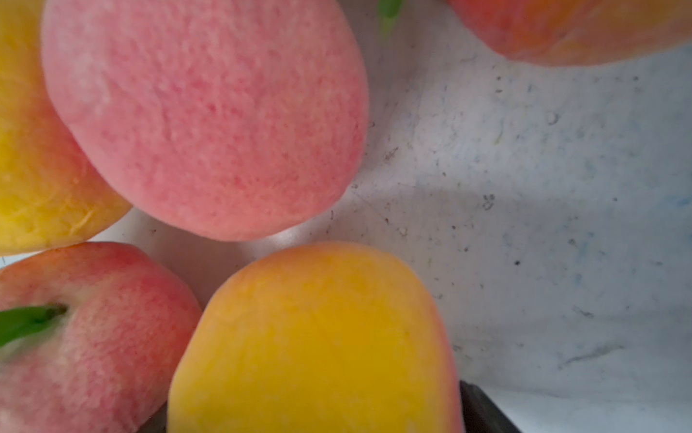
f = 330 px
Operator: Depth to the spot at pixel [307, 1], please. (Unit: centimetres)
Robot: Looks like 6.6 centimetres.
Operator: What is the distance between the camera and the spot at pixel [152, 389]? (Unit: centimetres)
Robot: Approximately 9.1 centimetres.
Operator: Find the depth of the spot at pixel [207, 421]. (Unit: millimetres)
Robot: It's roughly 64 millimetres from the lens.
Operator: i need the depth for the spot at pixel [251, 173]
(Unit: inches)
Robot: Depth: 2.7 inches.
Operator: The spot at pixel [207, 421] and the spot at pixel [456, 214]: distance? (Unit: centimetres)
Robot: Roughly 9.1 centimetres in a straight line.
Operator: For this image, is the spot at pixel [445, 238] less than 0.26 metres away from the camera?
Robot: Yes.
